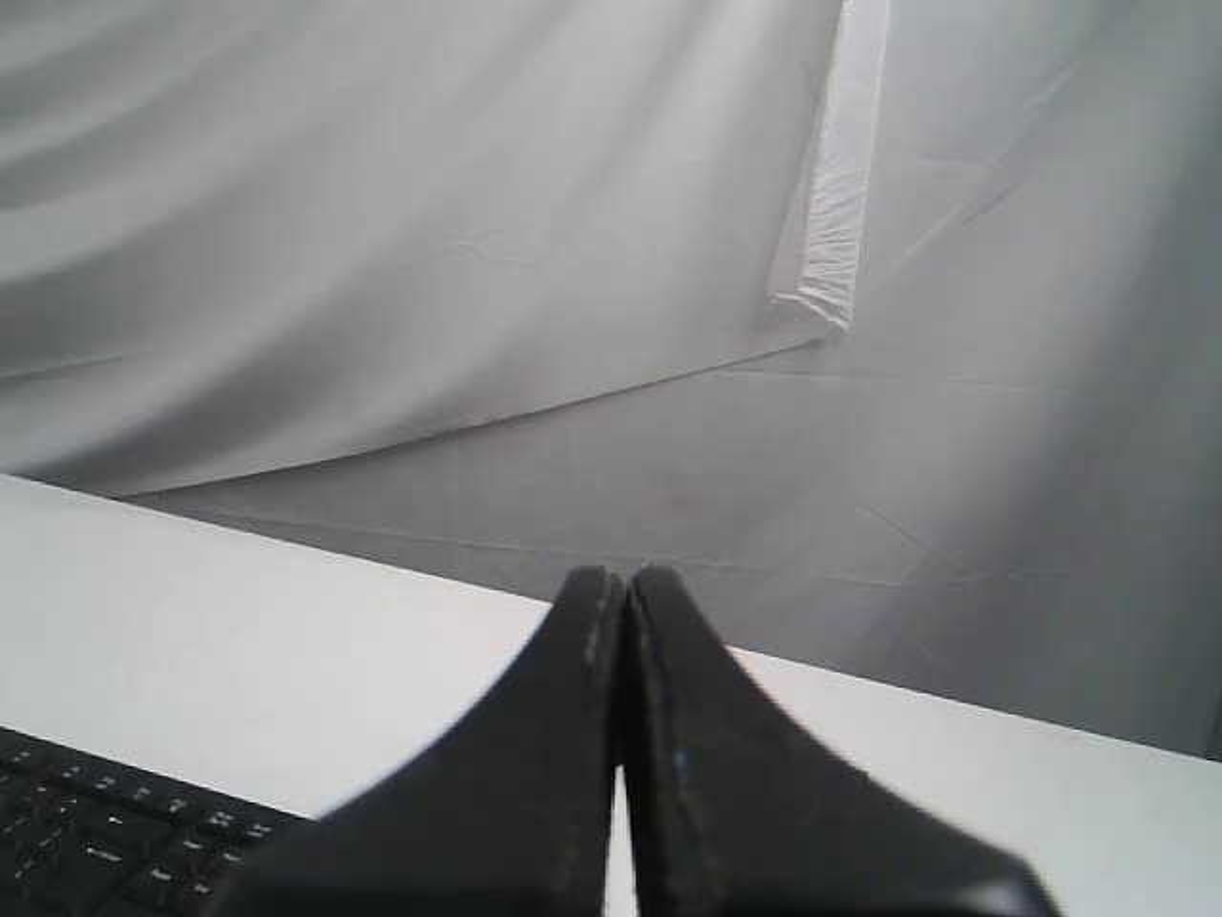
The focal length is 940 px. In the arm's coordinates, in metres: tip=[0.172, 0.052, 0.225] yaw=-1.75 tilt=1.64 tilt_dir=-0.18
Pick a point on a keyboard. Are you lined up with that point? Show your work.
Keyboard: at (98, 843)
Where the gripper would land if it went straight down: below the image
Error right in the image ≈ -0.182 m
Error up in the image ≈ 0.226 m
Image right, in the arm's axes = (cos(yaw), sin(yaw)) = (cos(-1.75), sin(-1.75)) = (-0.178, -0.984)
Image up, in the arm's axes = (-sin(yaw), cos(yaw)) = (0.984, -0.178)
Move = error right × image right + error up × image up = -0.182 × (-0.178, -0.984) + 0.226 × (0.984, -0.178) = (0.255, 0.139) m
Goal = tip + move = (0.172, 0.052) + (0.255, 0.139) = (0.427, 0.191) m
Distance to move = √(0.255² + 0.139²) = 0.290 m
Lined up (within 0.02 m)? 0.290 ≥ 0.02, so no
